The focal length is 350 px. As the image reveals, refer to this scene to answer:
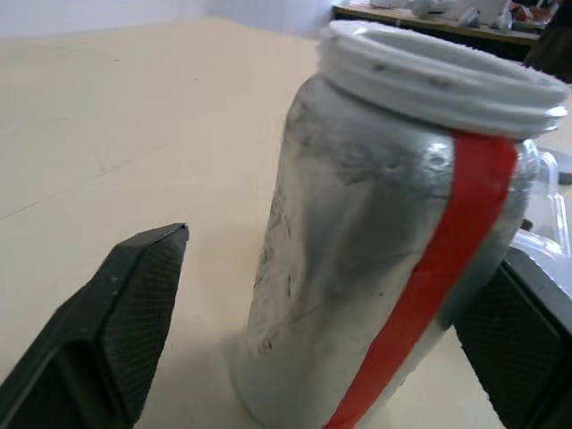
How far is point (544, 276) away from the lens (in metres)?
0.068

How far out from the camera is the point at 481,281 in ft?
0.223

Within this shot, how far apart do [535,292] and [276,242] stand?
5.2cm

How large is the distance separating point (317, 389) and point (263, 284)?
3.0cm

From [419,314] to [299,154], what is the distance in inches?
1.56

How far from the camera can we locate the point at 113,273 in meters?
0.066

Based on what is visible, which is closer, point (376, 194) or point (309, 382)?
point (376, 194)

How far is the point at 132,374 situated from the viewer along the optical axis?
66 mm

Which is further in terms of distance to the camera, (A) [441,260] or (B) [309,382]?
(B) [309,382]

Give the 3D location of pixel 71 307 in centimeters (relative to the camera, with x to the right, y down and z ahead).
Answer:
(-3.7, 1.6, 6.0)

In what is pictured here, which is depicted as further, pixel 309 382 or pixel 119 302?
pixel 309 382

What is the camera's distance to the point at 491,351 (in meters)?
0.073

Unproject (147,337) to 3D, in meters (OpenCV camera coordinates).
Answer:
(-0.028, 0.025, 0.071)

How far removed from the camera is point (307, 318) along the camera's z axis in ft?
0.256

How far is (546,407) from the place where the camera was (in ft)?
0.205

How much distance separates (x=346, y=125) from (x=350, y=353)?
5.0cm

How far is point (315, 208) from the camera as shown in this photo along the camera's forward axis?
0.068 m

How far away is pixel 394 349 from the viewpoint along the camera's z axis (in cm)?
7.8

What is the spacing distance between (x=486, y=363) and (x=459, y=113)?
2.10 inches

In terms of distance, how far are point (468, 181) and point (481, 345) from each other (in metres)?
0.041

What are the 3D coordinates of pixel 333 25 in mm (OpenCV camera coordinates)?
(10, -37, 68)
